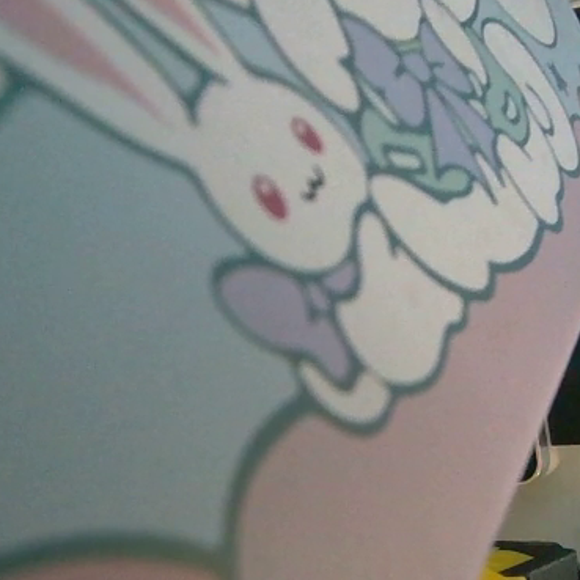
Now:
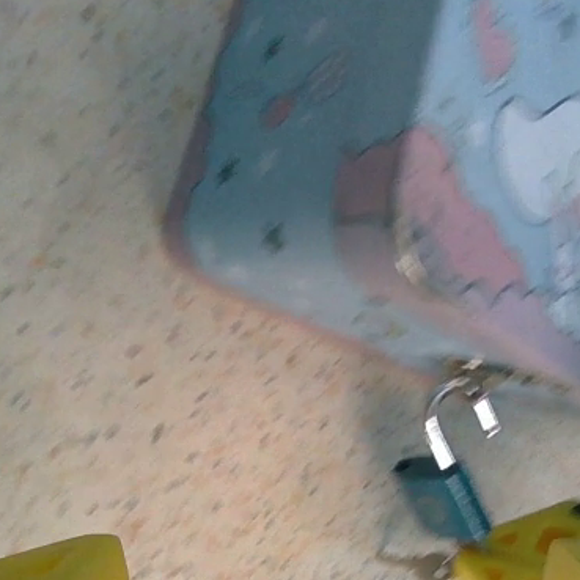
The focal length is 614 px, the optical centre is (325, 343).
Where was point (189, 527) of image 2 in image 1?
out of view
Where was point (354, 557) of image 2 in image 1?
out of view
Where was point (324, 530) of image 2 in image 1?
out of view
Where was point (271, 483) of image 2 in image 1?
out of view
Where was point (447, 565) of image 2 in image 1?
out of view
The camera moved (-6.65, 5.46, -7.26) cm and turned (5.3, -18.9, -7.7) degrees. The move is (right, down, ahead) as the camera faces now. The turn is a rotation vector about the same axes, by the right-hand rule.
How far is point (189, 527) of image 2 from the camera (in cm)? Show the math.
Match in image 1: out of view, so can't triangulate
Estimated depth: about 16.1 cm
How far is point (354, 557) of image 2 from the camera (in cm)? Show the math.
Match in image 1: out of view, so can't triangulate
Estimated depth: about 21.0 cm
